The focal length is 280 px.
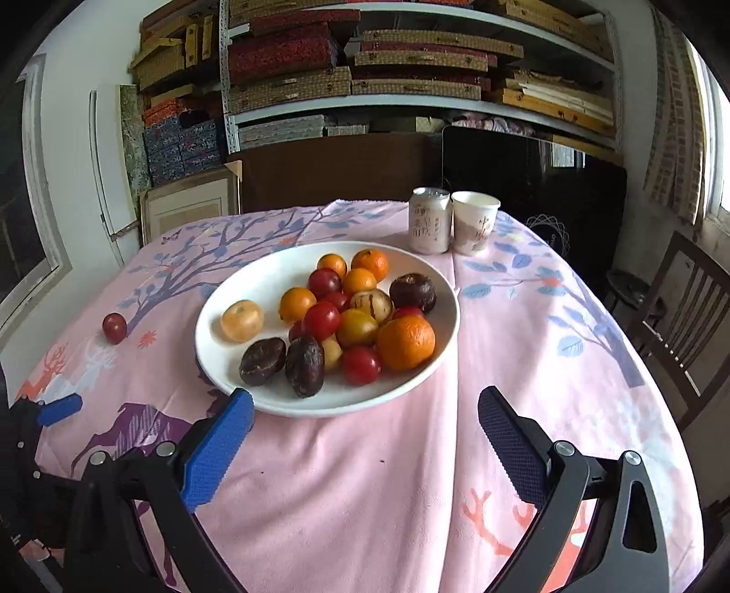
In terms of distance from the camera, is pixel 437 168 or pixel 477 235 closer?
pixel 477 235

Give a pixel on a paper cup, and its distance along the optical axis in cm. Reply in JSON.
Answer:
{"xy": [474, 222], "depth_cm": 35.7}

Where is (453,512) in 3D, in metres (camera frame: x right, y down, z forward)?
(0.054, 0.125, 0.136)

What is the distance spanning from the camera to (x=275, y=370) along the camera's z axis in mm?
205

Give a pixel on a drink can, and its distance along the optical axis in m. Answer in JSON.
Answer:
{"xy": [429, 221], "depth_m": 0.373}

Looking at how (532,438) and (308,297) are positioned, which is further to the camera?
(308,297)

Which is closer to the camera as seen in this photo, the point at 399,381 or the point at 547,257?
the point at 399,381

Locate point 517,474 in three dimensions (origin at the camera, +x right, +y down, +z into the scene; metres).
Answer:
(0.049, 0.053, 0.071)

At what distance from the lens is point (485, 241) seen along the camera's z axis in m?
0.379

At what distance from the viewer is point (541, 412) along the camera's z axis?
18.3 cm

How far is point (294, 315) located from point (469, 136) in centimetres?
100.5

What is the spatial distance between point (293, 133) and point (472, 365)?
3.954 ft

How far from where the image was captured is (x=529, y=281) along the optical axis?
0.322 m

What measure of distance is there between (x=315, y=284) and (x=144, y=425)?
22.8 cm

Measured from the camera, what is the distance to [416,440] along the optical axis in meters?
0.183

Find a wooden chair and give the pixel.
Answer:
[685,319]

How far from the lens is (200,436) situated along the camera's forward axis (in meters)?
0.071

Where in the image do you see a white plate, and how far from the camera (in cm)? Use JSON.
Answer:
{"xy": [256, 283], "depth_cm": 32.0}

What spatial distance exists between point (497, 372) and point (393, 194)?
3.332 feet

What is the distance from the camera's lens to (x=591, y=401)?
0.180 meters

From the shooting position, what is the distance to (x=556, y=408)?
0.183 metres
